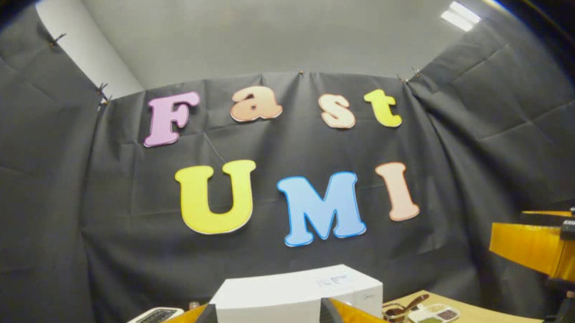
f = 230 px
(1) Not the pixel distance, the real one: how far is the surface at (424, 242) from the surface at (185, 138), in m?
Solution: 1.277 m
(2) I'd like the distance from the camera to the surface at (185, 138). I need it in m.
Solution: 1.007 m
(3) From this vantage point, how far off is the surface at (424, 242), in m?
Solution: 0.881 m
